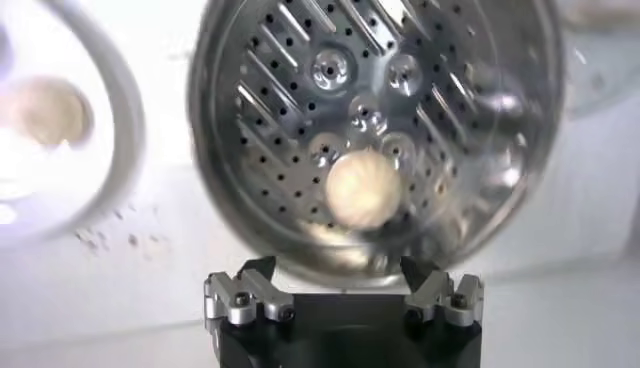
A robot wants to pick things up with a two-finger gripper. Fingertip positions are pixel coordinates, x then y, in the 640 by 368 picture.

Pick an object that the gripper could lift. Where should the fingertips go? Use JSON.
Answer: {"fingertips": [[326, 218], [397, 160]]}

